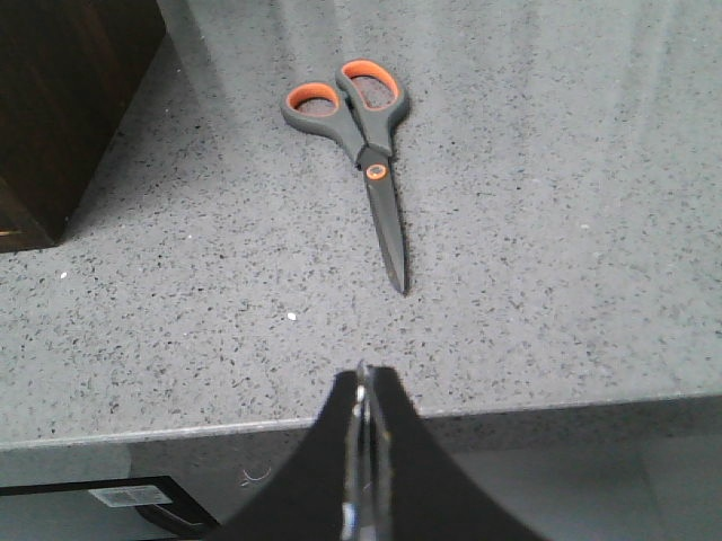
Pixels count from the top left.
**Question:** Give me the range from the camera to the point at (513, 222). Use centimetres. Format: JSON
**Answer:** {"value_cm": 27.5}

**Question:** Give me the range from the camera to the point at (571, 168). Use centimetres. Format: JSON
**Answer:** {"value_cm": 29.4}

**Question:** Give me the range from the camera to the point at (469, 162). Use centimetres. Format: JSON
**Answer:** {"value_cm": 30.9}

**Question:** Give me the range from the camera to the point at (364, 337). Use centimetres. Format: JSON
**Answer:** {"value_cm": 24.2}

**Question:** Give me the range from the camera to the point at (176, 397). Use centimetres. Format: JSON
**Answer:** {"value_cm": 23.5}

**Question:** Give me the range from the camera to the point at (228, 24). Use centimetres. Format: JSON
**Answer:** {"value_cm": 46.9}

